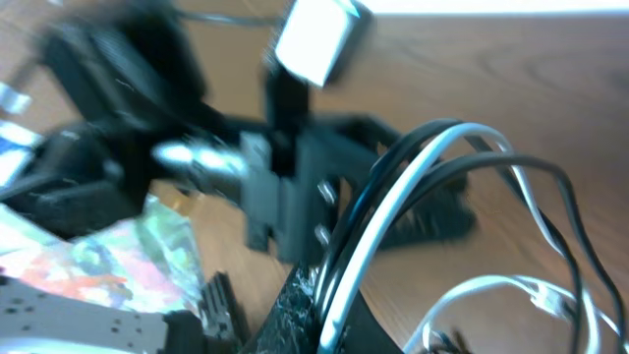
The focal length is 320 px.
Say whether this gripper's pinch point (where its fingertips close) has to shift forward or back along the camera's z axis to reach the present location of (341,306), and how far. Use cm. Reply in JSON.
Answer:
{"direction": "back", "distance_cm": 2.7}

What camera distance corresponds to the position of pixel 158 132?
0.192 meters

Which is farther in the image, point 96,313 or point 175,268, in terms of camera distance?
point 175,268

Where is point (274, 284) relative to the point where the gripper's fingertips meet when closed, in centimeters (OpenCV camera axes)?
(-6.8, 16.7, 49.4)

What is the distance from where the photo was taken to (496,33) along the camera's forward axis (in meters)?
0.541

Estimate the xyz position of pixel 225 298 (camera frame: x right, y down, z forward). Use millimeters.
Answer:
(-170, 243, 629)

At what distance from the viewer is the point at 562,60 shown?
17.22 inches

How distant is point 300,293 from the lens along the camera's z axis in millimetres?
74

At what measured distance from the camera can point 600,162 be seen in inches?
13.71

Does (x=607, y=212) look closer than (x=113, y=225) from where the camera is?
No

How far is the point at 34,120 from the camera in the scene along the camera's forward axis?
28.00 inches

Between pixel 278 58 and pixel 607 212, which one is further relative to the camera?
pixel 607 212

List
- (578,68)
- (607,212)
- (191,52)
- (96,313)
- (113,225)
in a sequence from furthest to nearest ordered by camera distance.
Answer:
(578,68)
(96,313)
(607,212)
(113,225)
(191,52)

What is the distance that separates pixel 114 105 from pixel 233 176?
7.7cm

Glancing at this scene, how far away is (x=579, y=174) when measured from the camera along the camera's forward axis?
356 mm

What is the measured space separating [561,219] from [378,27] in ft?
2.099

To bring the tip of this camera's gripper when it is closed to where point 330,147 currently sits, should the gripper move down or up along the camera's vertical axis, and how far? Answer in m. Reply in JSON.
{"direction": "up", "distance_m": 0.047}

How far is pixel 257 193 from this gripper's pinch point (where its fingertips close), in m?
0.074

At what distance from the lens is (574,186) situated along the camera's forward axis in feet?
1.160

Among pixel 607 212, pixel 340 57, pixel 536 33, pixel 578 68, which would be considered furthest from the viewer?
pixel 536 33

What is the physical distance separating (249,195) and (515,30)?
56.7 cm

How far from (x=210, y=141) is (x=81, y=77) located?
73 mm

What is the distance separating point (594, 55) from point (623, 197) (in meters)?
0.208

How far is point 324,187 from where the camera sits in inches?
5.70

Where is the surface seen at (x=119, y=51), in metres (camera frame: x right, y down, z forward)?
(-0.094, -0.061, 0.155)

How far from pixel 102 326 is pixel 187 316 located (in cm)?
12.2

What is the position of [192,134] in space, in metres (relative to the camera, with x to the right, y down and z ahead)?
(-0.074, -0.026, 0.197)
